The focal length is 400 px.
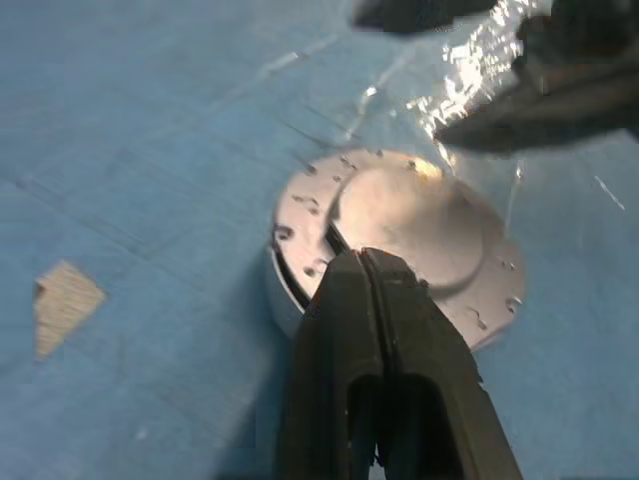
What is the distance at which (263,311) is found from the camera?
0.507 ft

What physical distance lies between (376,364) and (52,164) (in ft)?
0.605

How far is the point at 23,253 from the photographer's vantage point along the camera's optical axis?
0.150 meters

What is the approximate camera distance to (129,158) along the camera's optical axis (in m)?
0.189

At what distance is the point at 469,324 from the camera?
122 mm

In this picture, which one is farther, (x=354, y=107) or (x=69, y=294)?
(x=354, y=107)

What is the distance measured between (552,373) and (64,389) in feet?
0.616

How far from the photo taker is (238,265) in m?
0.165

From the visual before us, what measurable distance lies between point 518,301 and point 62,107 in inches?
9.12

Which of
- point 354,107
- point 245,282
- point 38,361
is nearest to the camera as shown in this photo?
point 38,361

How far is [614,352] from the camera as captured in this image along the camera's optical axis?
0.180m

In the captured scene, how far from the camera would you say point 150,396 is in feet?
0.422

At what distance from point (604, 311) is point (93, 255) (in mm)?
239

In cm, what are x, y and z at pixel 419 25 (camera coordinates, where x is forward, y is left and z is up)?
(15.6, -4.2, 8.8)

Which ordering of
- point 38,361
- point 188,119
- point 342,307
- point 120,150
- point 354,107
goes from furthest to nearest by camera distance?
point 354,107
point 188,119
point 120,150
point 38,361
point 342,307

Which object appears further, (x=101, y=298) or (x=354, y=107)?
(x=354, y=107)

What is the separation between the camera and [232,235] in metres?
0.174

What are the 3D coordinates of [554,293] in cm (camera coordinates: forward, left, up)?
(19.5, -12.0, -2.6)

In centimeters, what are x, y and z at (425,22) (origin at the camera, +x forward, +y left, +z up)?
(15.6, -4.4, 8.9)

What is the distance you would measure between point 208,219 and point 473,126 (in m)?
0.116

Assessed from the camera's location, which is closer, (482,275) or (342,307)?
(342,307)

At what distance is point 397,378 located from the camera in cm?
6.0

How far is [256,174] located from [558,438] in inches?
6.87
